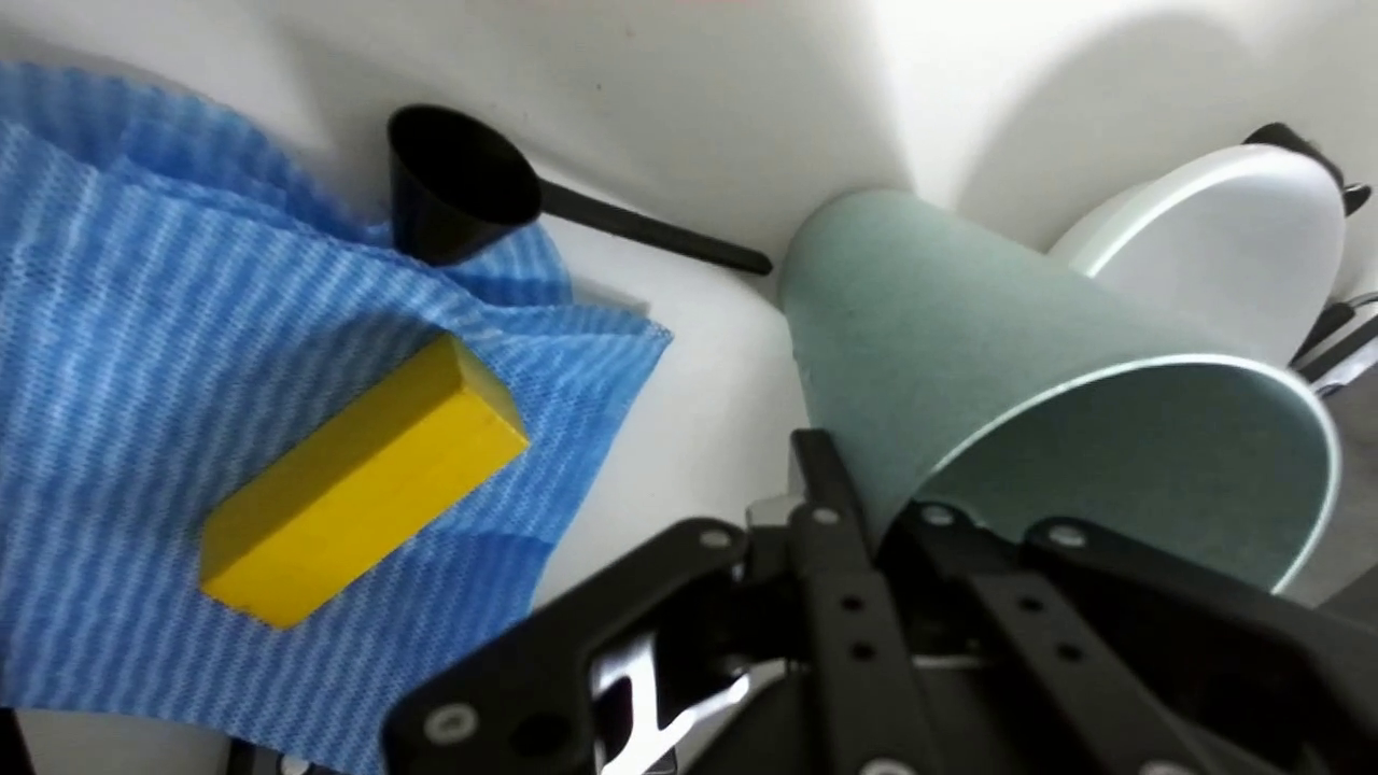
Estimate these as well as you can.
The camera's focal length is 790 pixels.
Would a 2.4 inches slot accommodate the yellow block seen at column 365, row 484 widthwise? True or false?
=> true
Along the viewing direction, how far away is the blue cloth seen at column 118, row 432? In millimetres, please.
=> approximately 184 millimetres
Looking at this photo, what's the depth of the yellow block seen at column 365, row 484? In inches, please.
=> approximately 7.5 inches
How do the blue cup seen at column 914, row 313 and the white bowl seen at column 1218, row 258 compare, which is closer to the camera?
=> the blue cup
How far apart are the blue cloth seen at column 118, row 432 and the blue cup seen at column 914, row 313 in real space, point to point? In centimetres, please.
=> approximately 18.3 centimetres
